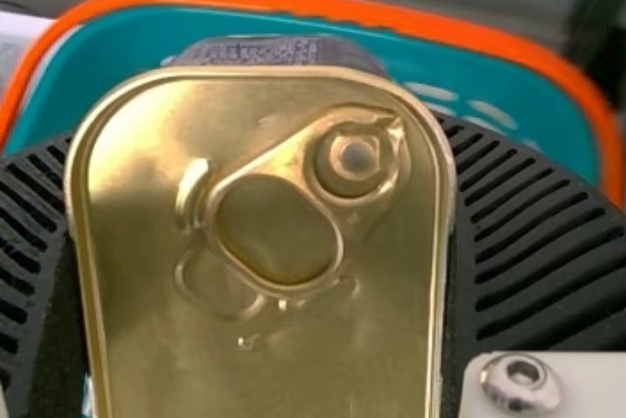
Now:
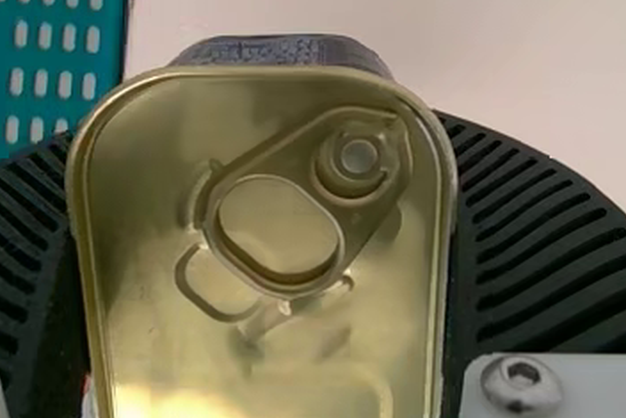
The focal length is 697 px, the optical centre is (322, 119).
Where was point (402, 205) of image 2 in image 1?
moved
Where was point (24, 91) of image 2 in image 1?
hidden
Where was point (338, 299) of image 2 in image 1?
moved
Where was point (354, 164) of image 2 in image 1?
moved
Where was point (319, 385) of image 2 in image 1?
moved
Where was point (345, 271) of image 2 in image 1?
moved
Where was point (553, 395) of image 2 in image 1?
on the gripper
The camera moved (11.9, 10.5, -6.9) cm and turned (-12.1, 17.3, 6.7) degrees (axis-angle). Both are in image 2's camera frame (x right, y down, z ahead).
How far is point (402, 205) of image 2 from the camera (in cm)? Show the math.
In image 1: it moved, so can't triangulate
Depth by eye ≈ 10.2 cm
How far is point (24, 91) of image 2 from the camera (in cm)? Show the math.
In image 1: hidden, so can't triangulate
Depth by eye ≈ 53.7 cm
